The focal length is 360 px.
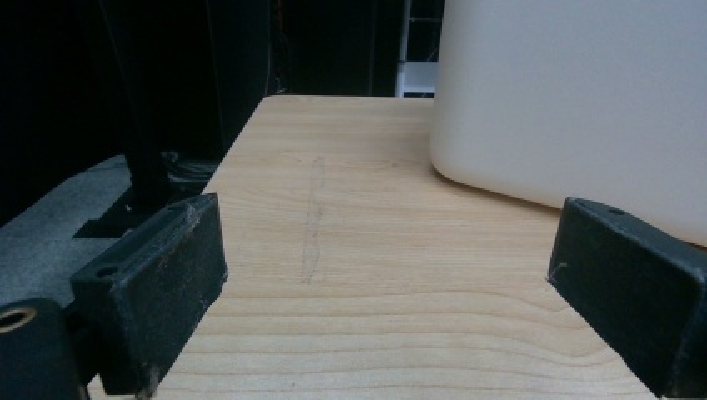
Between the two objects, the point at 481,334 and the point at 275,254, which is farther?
the point at 275,254

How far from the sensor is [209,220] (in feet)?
0.284

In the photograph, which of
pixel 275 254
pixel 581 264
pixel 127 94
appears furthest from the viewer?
pixel 127 94

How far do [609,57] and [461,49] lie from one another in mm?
75

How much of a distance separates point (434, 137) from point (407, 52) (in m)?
1.654

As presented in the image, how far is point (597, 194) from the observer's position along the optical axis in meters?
0.217

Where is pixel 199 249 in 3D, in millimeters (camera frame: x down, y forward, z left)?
(11, 82, 35)

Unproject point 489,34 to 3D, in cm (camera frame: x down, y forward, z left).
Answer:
(-9.3, 20.2, -7.6)

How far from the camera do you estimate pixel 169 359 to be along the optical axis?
0.071 m

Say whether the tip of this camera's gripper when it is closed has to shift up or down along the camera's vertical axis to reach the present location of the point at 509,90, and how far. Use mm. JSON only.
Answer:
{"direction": "up", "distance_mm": 72}

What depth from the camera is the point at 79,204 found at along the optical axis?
1349 mm

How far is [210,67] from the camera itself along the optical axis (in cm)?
119.8

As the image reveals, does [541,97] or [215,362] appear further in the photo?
[541,97]

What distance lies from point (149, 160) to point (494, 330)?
4.338 feet

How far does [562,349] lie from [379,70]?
1744mm

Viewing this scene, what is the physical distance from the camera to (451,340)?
15.5 centimetres

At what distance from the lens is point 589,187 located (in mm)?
217

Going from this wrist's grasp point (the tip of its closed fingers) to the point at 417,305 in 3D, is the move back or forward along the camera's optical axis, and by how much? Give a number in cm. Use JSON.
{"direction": "forward", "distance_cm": 5.8}

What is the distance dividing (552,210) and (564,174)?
3.7 cm

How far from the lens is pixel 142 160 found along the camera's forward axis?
4.027ft

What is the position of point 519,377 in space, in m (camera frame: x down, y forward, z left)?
(0.069, 0.141, -0.065)

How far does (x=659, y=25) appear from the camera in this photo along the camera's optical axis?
0.169 meters

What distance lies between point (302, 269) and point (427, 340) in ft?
0.241

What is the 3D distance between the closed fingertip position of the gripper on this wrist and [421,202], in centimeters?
14.4

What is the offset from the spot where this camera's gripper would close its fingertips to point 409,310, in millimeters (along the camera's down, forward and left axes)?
(44, 56, -17)

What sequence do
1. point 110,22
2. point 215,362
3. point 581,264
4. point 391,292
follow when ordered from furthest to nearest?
point 110,22 > point 391,292 > point 215,362 > point 581,264

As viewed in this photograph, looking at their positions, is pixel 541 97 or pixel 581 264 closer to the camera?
pixel 581 264
